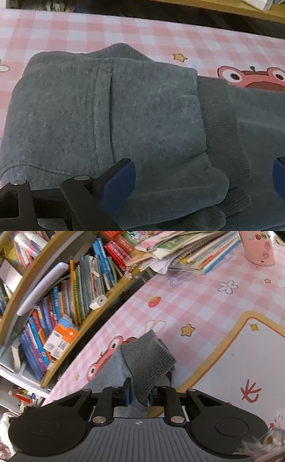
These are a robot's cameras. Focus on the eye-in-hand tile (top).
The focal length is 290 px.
How far from the point at column 221, row 59 is the point at column 179, row 51? Measure in inches.
Answer: 2.5 in
For this image, determine the depth of the point at column 229, row 70. Measure in inches.
Answer: 15.2 in
Quick check: how far is the point at column 20, row 198 from the point at column 229, row 70? Measure in inches.
Answer: 13.8 in
